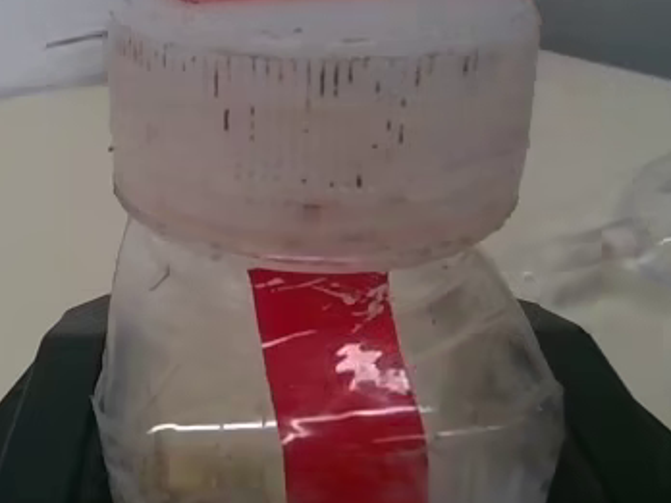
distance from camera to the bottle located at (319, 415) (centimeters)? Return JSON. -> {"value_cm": 6.0}
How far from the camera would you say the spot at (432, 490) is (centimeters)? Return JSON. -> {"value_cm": 6.3}
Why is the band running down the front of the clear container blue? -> It isn't blue; the band is red.
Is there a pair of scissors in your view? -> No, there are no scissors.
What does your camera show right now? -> A scuffed, clear plastic container with a wide whitish cap and a red band down its front fills the view, with dark gripper parts on both sides and a pale surface behind.
